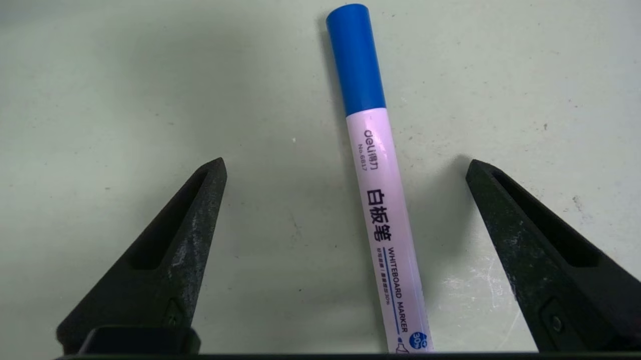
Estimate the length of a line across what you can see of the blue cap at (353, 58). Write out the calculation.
Real size ≈ 1.4 cm
Edge pixels: (336, 62), (375, 54)
Apparent size = √((375 - 336)² + (62 - 54)²) = 40 px
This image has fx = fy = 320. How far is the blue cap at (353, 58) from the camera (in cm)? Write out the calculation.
Depth = focal length × real size / apparent size = 320 × 1.4 / 40 = 11.2 cm
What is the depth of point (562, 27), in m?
0.122
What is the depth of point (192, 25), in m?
0.130
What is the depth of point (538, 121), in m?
0.123
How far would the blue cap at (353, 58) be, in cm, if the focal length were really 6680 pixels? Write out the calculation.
Depth = focal length × real size / apparent size = 6680 × 1.4 / 40 = 233.8 cm
